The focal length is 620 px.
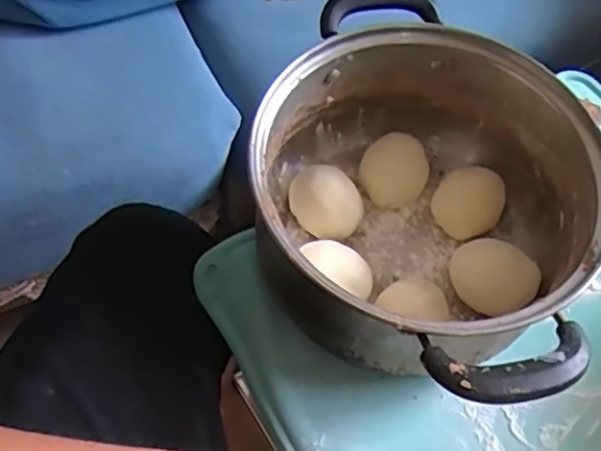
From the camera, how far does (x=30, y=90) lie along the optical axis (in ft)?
2.261

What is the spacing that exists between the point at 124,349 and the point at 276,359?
119 millimetres

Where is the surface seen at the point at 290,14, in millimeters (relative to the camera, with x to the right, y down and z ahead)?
(-13, -273, 801)

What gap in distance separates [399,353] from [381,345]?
0.017 meters

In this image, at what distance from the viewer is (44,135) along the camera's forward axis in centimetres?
67.1

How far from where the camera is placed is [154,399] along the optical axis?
451mm

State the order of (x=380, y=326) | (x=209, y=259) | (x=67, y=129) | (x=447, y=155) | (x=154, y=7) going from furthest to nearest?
(x=154, y=7), (x=67, y=129), (x=447, y=155), (x=209, y=259), (x=380, y=326)

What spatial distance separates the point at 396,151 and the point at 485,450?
262mm

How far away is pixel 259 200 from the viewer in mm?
404

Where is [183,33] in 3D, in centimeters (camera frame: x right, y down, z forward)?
(-14.4, -23.8, 76.5)

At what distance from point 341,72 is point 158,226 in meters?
0.201

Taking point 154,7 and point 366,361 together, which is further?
point 154,7

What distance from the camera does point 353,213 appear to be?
538mm

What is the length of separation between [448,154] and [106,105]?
0.384 m

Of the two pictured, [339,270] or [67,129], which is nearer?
[339,270]

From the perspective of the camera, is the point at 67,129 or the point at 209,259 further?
the point at 67,129

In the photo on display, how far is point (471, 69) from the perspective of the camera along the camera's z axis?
50.1 centimetres

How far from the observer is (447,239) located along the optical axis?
0.569 metres

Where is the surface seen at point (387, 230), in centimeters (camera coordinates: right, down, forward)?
(8.0, 0.5, 56.6)

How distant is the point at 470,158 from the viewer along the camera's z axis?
23.68 inches

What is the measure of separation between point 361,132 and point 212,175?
235 millimetres

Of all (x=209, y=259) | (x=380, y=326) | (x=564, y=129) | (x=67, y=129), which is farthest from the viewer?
(x=67, y=129)

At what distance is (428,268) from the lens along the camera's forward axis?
1.804ft
